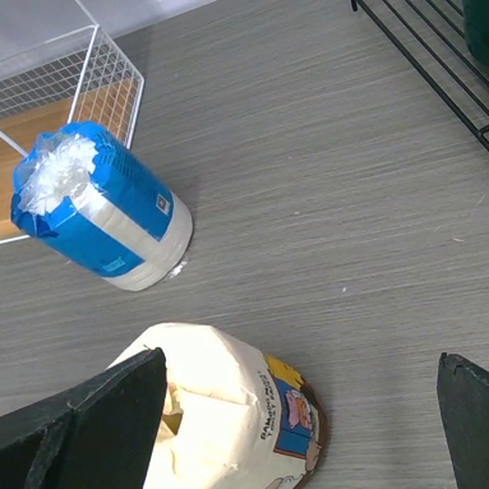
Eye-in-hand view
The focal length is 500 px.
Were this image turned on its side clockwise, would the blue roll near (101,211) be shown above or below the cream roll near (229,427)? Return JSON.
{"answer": "above"}
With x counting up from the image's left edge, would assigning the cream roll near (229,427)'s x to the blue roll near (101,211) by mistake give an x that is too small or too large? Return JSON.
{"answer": "too large"}
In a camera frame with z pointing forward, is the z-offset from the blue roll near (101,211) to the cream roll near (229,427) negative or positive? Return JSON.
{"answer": "negative"}
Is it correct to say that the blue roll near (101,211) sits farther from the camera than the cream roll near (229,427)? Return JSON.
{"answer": "yes"}
